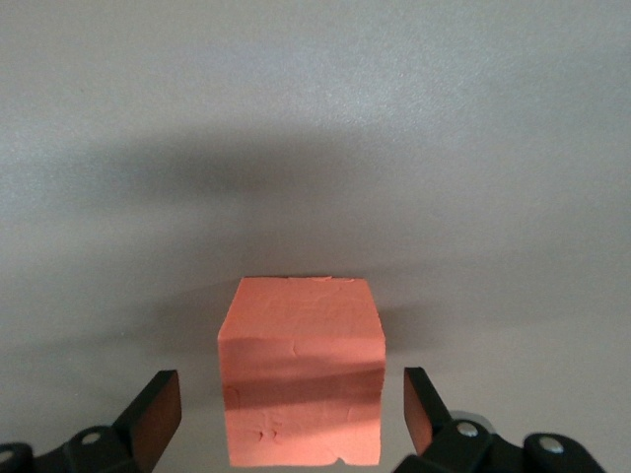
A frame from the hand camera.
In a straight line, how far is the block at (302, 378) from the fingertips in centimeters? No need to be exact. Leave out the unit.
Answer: 3
